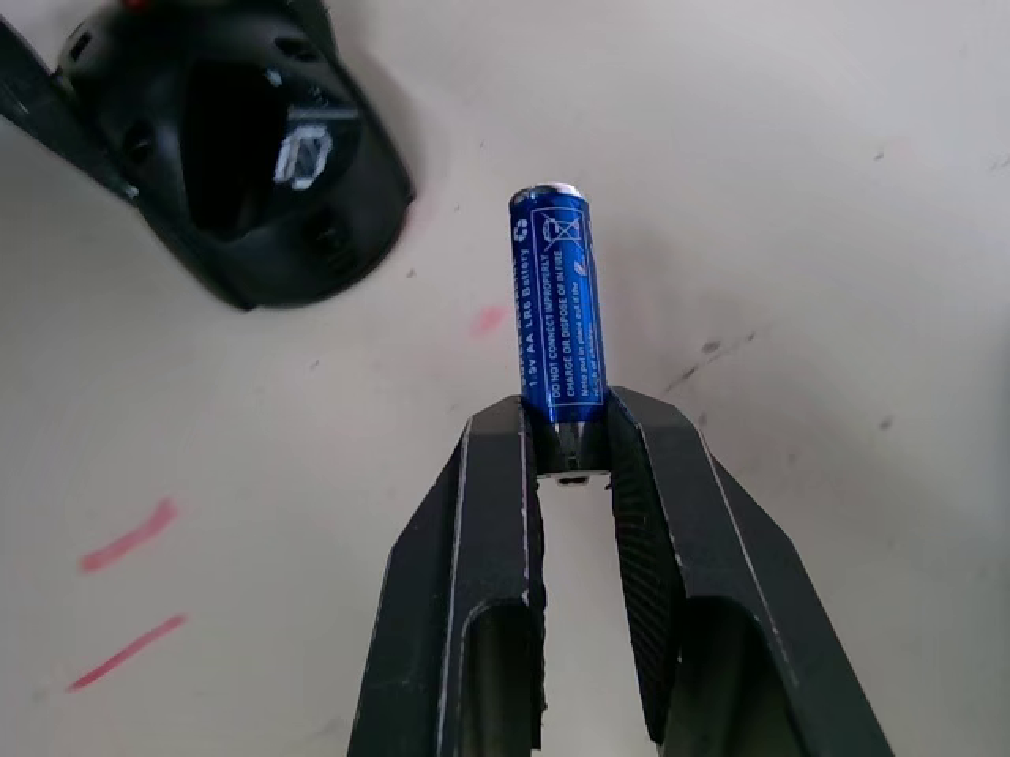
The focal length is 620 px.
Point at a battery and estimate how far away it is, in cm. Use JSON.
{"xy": [562, 366], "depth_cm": 9.5}
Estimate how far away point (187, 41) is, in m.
0.137
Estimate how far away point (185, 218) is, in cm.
13.2
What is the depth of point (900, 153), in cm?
15.1
